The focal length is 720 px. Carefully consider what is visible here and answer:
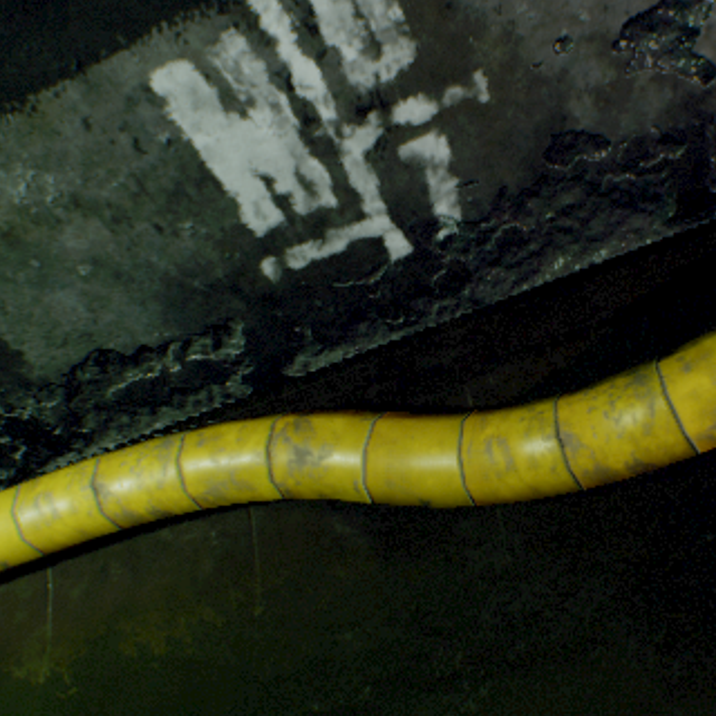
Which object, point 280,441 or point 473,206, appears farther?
point 280,441

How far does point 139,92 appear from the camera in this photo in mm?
2892

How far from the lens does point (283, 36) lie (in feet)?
8.97

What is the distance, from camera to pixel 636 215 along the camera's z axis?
3.11 metres

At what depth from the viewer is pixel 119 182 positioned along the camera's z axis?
313cm

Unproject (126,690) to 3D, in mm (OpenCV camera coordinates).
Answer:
(-1078, 1594, 3545)

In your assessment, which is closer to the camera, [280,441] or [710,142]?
[710,142]

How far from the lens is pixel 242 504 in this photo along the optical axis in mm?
3789

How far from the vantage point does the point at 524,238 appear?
10.5 feet

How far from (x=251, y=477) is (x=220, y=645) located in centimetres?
82

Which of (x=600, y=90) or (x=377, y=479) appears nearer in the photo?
(x=600, y=90)

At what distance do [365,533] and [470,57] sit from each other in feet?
7.00

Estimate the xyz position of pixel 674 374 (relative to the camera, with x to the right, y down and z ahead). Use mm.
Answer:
(1186, 62, 2526)

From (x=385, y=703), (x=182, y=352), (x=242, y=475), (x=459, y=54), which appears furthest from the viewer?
(x=182, y=352)

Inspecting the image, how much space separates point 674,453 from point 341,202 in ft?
5.65

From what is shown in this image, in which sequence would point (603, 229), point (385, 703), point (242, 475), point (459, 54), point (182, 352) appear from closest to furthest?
point (459, 54)
point (385, 703)
point (603, 229)
point (242, 475)
point (182, 352)

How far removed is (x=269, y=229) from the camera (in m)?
3.24

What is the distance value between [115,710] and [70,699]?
0.32 metres

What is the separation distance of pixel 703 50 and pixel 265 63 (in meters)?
1.67

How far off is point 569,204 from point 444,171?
22.8 inches

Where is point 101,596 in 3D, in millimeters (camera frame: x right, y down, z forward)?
(-1313, 1263, 3950)

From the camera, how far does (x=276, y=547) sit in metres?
3.61

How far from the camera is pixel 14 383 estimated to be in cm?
384
